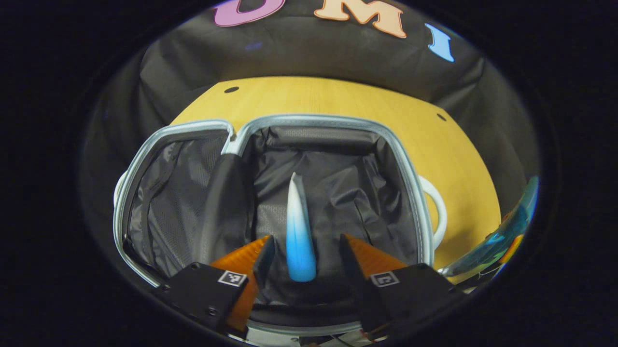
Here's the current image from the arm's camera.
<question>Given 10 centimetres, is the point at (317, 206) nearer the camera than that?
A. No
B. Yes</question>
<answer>A. No</answer>
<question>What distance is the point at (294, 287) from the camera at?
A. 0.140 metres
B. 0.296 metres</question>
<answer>A. 0.140 metres</answer>
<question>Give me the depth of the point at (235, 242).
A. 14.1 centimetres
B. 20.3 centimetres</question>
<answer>A. 14.1 centimetres</answer>
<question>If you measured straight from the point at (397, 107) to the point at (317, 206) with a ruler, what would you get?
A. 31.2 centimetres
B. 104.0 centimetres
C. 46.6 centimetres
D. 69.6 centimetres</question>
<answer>C. 46.6 centimetres</answer>
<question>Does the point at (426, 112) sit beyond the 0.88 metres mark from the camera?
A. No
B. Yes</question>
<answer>A. No</answer>
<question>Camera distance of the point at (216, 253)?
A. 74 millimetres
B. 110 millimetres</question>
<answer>B. 110 millimetres</answer>
